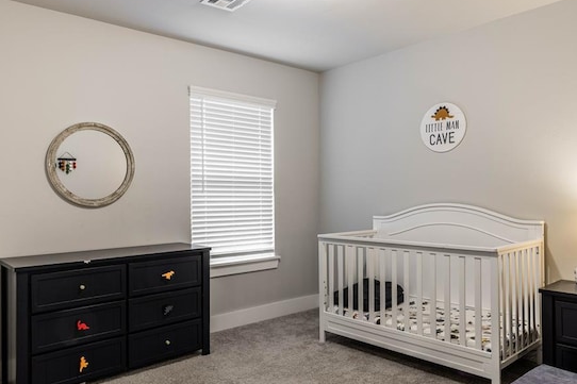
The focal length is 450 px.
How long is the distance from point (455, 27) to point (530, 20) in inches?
19.5

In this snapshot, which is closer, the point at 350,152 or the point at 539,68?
the point at 539,68

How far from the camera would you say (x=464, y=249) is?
2612 millimetres

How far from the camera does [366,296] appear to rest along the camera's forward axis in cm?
339

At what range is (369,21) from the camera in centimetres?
322

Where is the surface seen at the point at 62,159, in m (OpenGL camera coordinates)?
(-1.53, 0.22, -3.00)

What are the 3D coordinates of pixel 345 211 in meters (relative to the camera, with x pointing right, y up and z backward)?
(0.55, -0.19, -4.35)

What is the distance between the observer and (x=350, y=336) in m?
3.28

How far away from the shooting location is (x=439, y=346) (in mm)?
2759

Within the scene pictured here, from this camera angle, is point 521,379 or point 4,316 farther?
point 4,316

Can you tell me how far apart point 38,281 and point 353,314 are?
209 cm

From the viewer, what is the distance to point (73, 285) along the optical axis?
8.59ft

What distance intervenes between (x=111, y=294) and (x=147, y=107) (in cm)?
143

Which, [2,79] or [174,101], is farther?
[174,101]

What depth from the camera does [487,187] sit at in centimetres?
331

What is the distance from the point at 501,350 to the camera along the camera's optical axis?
8.27 feet

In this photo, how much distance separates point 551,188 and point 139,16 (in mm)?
3012

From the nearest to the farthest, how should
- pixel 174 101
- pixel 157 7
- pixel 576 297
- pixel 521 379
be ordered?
pixel 521 379 → pixel 576 297 → pixel 157 7 → pixel 174 101

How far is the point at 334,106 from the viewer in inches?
175

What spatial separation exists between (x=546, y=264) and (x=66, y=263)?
3039 mm

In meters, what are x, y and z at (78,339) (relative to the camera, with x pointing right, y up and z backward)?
(-1.25, -0.88, -2.64)

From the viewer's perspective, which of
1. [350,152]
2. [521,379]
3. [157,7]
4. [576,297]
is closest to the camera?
[521,379]

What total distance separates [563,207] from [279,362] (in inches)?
84.0
